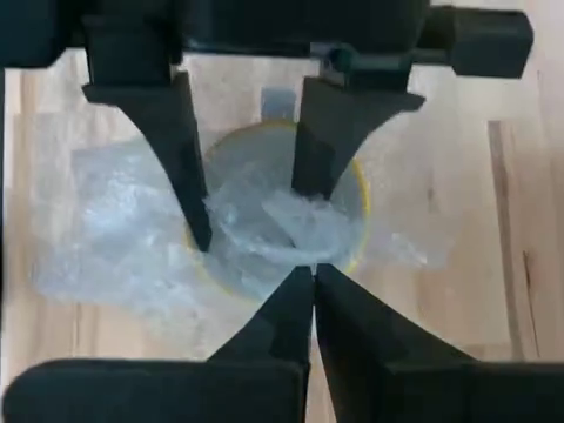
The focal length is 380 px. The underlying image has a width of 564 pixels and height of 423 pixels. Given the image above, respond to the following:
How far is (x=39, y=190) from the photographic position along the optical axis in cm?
27.0

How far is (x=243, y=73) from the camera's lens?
0.288 metres

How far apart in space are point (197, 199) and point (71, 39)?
78 mm

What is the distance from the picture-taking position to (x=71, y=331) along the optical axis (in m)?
0.261

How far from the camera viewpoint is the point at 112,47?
0.395 ft

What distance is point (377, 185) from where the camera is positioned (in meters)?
0.284

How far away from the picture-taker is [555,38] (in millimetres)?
304

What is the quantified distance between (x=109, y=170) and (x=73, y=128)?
0.146 ft

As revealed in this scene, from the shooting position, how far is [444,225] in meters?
0.283

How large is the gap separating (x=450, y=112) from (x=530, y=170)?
0.075 metres

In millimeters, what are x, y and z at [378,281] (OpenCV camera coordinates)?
(70, 50, 276)

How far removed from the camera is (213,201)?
0.565 feet

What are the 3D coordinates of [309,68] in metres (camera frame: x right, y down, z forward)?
(0.021, -0.109, 0.291)

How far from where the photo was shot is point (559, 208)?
0.945 ft

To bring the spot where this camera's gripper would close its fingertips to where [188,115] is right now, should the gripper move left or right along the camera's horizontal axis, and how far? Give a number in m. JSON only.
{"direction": "left", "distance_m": 0.044}

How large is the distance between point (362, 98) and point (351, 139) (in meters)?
0.021

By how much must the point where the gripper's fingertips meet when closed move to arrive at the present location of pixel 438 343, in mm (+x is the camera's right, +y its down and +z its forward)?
(18, 3, -46)

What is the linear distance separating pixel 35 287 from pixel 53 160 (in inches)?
3.61

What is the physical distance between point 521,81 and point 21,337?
1.365 ft

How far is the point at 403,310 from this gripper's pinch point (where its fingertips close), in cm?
19.0

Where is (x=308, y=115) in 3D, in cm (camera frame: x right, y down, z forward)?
(1.1, -4.2, 16.6)

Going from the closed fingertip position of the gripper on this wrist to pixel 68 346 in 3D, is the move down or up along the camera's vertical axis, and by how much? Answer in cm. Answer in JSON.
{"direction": "down", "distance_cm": 7.5}
